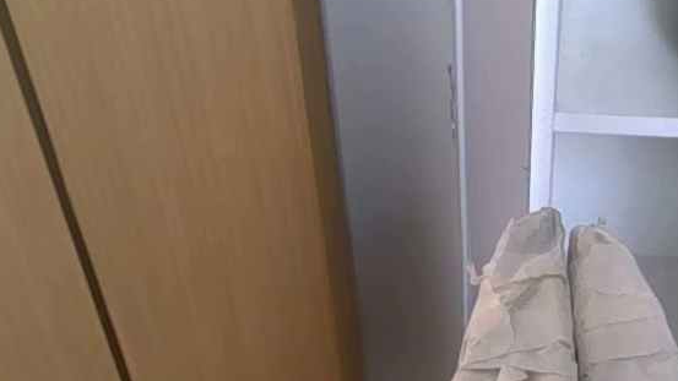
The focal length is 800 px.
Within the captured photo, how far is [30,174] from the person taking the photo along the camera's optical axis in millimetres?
448

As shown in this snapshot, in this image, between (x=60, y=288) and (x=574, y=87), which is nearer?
(x=60, y=288)

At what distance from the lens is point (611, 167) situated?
1.129m

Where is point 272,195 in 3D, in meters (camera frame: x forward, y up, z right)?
(0.441, -0.003, -0.033)

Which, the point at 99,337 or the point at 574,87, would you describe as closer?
the point at 99,337

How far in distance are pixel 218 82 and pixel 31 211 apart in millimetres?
129

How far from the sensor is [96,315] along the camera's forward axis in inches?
19.20

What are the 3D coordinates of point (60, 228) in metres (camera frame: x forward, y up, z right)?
(0.462, -0.022, -0.145)

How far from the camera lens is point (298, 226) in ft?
1.470

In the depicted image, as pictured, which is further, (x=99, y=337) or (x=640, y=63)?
(x=640, y=63)

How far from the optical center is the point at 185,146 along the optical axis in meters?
0.433

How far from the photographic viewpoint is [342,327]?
0.497 meters

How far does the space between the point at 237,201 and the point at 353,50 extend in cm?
13.2

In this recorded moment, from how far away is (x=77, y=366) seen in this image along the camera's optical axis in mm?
508

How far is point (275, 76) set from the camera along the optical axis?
410mm

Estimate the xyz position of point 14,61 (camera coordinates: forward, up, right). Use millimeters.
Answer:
(420, 59, -149)

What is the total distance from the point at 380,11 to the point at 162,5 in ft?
0.490

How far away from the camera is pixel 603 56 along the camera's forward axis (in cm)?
75.2

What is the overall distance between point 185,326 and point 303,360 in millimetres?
71

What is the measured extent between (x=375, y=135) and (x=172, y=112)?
0.513 feet

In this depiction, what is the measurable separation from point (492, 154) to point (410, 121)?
0.215 feet
